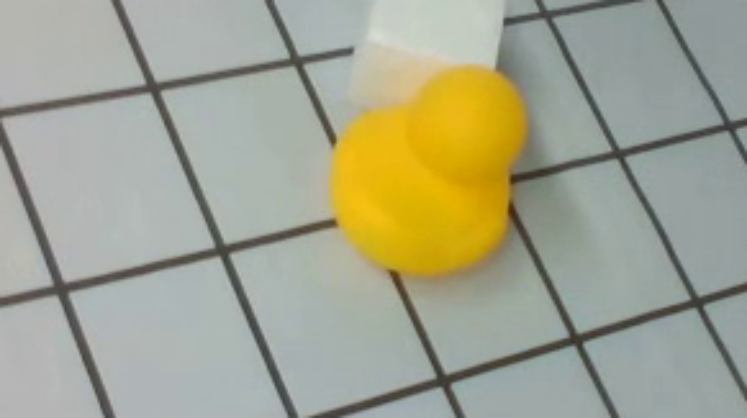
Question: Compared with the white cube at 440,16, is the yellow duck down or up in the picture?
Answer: down

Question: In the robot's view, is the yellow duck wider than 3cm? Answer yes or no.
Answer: Yes.

